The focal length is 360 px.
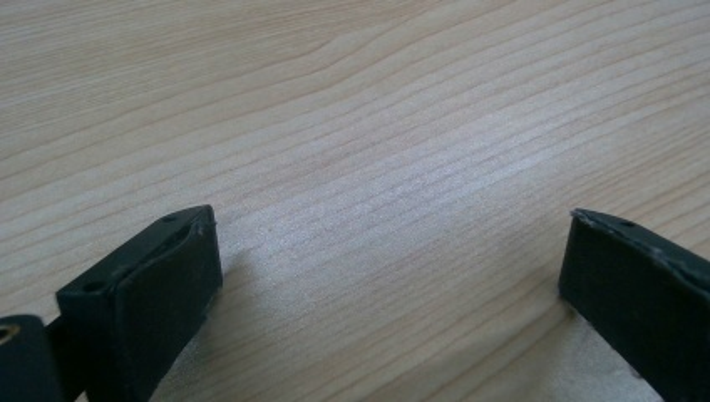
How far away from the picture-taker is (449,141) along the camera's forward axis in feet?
0.393

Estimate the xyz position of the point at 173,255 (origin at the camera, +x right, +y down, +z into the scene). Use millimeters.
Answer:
(-34, 11, 69)

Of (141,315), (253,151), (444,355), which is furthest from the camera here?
(253,151)

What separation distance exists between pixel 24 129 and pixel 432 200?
0.448 feet

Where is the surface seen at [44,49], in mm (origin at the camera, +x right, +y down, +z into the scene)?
(-116, -57, 135)

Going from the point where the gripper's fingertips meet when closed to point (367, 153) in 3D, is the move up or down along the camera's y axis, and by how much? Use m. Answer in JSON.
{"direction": "up", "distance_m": 0.022}

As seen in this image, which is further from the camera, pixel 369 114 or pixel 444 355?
pixel 369 114

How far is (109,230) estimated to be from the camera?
0.106 m

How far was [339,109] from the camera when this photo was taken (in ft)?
0.409

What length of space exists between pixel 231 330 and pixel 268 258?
0.021m

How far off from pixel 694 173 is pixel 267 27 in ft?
0.515

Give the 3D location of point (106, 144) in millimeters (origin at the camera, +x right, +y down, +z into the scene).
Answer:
(-81, -18, 118)

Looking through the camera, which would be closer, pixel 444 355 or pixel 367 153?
pixel 444 355

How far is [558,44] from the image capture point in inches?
5.48

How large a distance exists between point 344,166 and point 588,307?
0.074 metres

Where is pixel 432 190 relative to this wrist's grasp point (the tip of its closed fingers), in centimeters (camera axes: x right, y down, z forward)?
(1.4, -1.0, 0.0)

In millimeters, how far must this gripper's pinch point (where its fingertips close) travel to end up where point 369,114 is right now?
38

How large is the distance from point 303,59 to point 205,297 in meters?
0.093

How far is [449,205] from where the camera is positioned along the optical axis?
0.363 ft

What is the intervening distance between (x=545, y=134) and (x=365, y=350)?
0.091 m

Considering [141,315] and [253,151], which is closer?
[141,315]

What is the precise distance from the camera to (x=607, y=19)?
5.73 inches

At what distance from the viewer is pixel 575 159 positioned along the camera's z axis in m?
0.117

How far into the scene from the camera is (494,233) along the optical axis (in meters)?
0.107

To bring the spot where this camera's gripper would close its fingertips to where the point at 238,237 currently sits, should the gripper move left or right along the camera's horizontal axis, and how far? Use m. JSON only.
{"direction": "left", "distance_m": 0.044}

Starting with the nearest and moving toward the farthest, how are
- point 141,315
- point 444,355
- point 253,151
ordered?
point 141,315
point 444,355
point 253,151

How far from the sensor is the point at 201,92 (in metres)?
0.127
